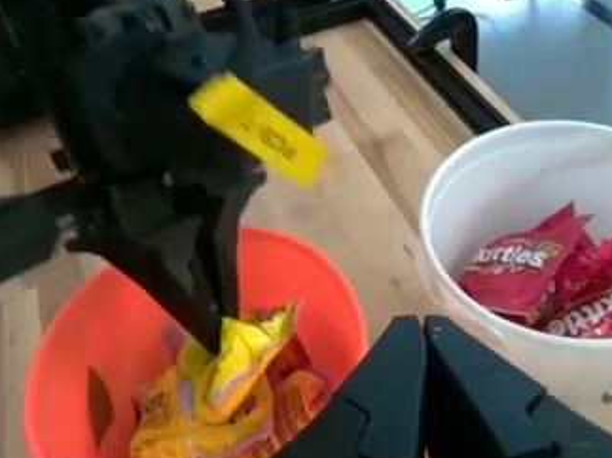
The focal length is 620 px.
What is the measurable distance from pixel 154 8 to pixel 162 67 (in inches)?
0.95

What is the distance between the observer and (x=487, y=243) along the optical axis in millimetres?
364

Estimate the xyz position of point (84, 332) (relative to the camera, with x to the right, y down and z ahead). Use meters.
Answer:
(-0.104, 0.049, 0.304)

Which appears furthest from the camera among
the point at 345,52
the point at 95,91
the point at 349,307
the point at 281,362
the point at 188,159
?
the point at 345,52

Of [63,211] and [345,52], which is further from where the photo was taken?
[345,52]

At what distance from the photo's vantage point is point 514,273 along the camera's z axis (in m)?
0.316

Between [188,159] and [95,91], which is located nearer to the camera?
[95,91]

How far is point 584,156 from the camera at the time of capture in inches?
13.21

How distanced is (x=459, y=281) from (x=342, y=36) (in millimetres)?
377

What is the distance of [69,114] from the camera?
226mm

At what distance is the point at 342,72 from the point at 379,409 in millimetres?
556

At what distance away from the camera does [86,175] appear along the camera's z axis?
0.235 meters

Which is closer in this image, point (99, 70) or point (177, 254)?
point (99, 70)

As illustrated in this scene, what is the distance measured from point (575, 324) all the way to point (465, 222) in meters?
0.083

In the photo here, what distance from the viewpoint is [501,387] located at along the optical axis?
7.4 centimetres

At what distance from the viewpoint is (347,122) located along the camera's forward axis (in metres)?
0.547

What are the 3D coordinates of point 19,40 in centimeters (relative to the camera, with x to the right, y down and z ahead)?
(-9.8, -6.5, 22.3)

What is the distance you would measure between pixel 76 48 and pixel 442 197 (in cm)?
18.8

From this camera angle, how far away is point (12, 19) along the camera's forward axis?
22.1 cm

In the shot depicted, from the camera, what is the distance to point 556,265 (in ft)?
0.988

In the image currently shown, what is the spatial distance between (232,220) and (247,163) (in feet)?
0.084

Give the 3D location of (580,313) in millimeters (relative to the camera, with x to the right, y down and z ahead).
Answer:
(142, 44, 305)

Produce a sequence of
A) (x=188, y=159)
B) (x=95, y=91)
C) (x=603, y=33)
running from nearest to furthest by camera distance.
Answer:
1. (x=95, y=91)
2. (x=188, y=159)
3. (x=603, y=33)
